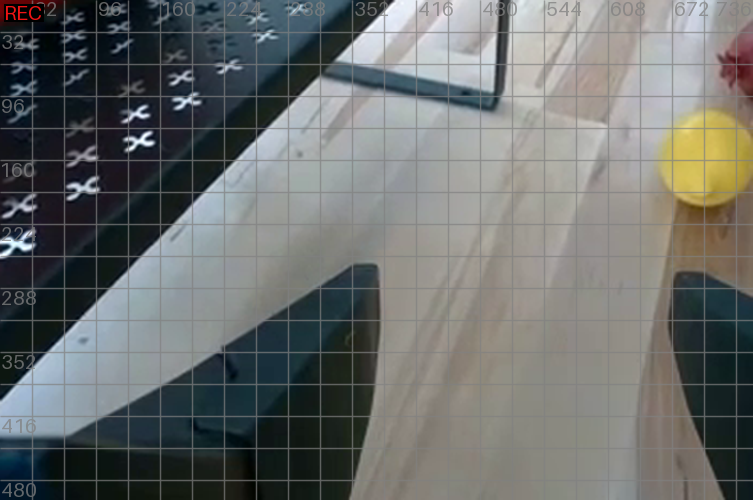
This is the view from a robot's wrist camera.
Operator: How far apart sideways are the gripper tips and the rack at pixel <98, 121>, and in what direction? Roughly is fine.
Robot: Left by 9 cm.
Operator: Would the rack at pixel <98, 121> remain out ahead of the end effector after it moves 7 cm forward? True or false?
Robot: False.
